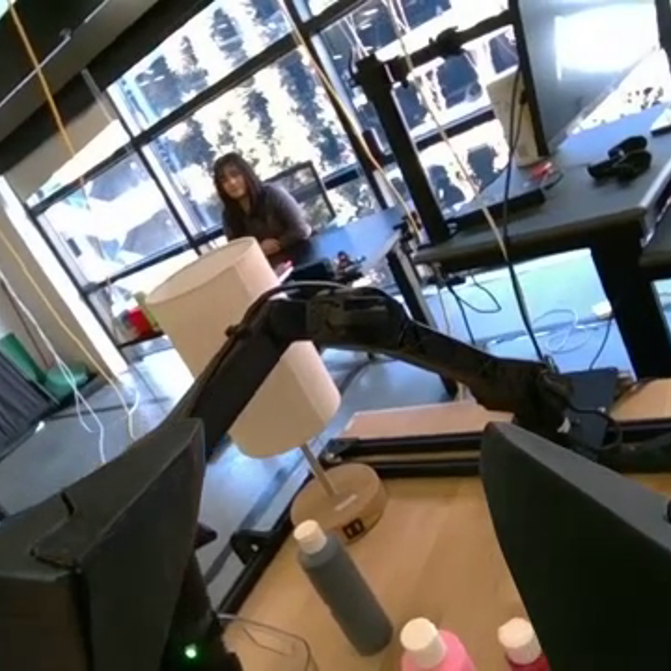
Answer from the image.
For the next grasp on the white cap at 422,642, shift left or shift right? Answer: right
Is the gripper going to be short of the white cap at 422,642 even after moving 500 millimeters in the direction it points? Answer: no
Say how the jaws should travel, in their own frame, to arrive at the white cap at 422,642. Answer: right: 88 millimeters / down: 296 millimeters / forward: 237 millimeters
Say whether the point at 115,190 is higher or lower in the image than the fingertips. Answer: higher
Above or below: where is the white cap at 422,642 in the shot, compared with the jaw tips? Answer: below
